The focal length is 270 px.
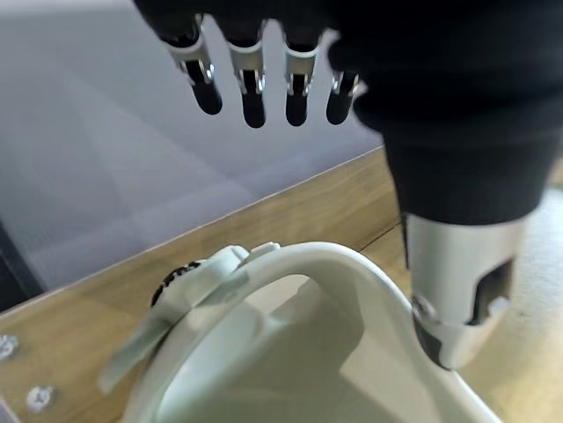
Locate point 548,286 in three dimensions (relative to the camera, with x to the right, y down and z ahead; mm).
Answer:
(367, 84, 383)

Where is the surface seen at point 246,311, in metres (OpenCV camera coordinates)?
(-0.032, 0.067, 0.218)

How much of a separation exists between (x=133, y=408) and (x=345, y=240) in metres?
0.383

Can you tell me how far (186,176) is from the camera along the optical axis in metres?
0.504

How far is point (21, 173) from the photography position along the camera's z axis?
38.4 cm

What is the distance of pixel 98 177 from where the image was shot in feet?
1.425

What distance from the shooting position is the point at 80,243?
0.460 metres

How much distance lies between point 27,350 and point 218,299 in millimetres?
317

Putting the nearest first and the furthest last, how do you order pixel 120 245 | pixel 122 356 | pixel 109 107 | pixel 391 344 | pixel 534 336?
pixel 122 356, pixel 391 344, pixel 534 336, pixel 109 107, pixel 120 245

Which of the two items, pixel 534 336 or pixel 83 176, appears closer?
pixel 534 336

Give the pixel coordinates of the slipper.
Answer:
(291, 352)

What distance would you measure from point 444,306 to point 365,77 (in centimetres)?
6.6

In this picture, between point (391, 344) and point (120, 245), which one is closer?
point (391, 344)

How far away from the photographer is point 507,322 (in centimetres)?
34.8

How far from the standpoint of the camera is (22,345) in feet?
0.974

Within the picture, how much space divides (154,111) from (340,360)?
1.439 feet

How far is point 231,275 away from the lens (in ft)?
0.415

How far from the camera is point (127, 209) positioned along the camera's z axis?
1.564ft
